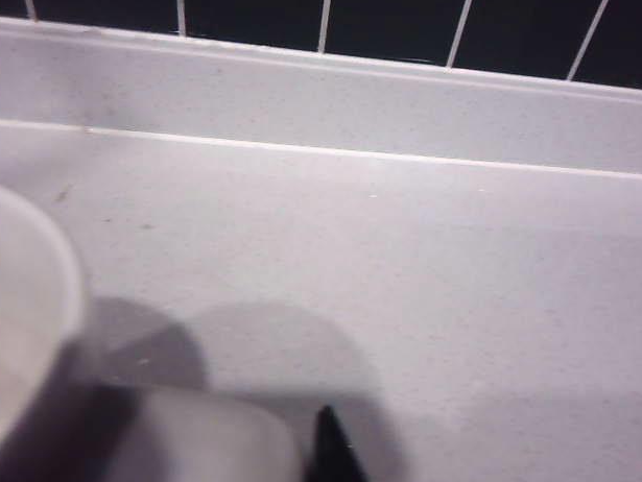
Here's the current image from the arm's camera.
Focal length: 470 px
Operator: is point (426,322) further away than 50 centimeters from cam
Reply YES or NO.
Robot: NO.
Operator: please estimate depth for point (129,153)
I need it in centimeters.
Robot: About 27.0 centimeters from the camera.
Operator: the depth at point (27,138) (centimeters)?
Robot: Its depth is about 26.8 centimeters.
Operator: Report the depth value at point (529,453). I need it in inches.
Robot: 6.4 inches from the camera.
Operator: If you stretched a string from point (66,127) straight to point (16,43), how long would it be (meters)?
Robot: It's about 0.049 meters.
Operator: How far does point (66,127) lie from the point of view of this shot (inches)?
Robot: The camera is 10.9 inches from point (66,127).
